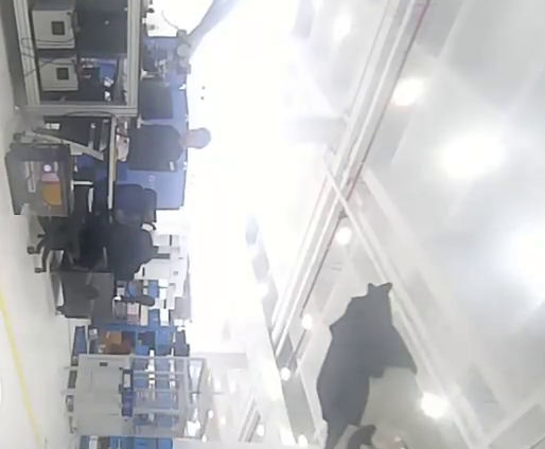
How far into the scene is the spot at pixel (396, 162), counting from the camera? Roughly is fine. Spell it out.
six hundred eighty-four centimetres
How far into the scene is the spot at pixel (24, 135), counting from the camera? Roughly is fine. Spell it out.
three hundred sixteen centimetres
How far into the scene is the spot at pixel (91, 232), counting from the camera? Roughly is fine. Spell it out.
four hundred nine centimetres
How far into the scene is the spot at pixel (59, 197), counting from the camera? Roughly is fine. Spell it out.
three hundred twenty-six centimetres
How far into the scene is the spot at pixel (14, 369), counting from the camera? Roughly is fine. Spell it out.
three hundred thirteen centimetres
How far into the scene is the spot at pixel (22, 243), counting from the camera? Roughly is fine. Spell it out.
three hundred thirty-nine centimetres
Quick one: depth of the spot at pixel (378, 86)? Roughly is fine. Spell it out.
six hundred seventy-six centimetres
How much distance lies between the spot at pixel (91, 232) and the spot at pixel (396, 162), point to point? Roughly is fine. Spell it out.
four hundred fourteen centimetres
